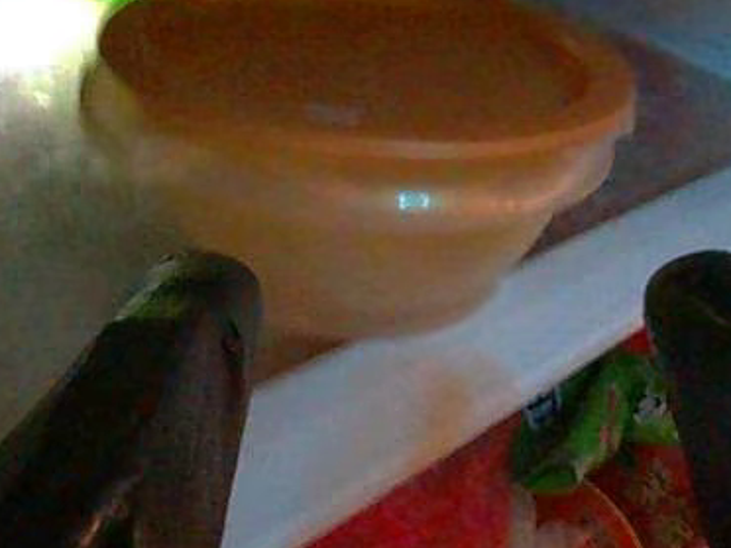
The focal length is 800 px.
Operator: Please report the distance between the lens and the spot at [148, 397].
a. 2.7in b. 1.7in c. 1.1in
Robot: a.
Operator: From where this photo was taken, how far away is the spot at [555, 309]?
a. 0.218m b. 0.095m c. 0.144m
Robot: a.
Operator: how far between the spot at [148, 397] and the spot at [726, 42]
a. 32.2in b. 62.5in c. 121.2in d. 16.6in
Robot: d.
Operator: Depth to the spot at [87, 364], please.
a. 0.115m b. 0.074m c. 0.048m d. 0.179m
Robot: b.
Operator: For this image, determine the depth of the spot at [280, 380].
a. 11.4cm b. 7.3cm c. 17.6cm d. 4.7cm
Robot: c.
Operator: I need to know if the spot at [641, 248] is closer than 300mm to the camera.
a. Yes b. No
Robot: a.
